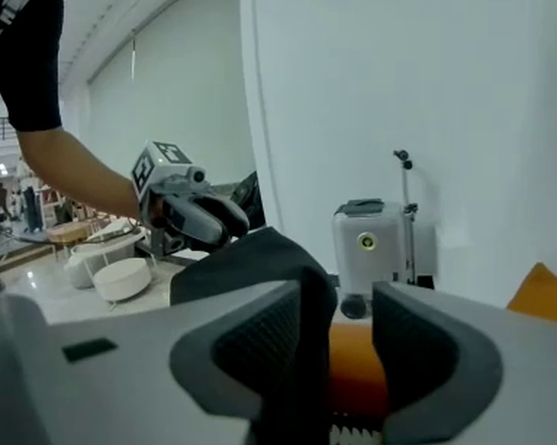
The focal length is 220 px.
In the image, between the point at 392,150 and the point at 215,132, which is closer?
the point at 392,150

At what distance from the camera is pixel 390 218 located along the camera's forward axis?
811 mm

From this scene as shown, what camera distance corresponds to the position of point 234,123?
1.535m

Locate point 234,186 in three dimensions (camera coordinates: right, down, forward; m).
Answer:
(-0.349, -0.274, 1.721)

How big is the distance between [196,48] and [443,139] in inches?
77.12

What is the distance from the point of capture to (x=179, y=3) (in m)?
1.428

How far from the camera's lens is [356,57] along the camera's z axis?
0.814m

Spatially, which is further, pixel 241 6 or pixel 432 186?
pixel 241 6

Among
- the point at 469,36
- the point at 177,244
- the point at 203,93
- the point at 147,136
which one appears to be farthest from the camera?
the point at 147,136

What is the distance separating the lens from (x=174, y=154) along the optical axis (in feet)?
1.018

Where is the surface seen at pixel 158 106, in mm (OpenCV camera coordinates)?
(-1217, -1052, 1895)

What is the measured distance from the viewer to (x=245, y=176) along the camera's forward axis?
1.647 m

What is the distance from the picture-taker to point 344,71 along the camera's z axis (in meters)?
0.867

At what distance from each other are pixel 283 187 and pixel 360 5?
1.086 m

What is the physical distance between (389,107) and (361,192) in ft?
1.440

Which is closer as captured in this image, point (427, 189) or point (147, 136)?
point (427, 189)

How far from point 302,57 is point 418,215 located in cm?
102.7

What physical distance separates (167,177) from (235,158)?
142.0 cm

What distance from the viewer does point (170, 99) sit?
1786mm

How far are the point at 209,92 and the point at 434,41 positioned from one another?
1.589 m

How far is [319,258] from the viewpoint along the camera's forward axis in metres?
1.297

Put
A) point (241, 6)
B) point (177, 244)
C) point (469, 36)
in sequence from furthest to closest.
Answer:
point (241, 6) > point (469, 36) > point (177, 244)

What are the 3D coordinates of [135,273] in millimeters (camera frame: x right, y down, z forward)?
(-996, 377, 1492)
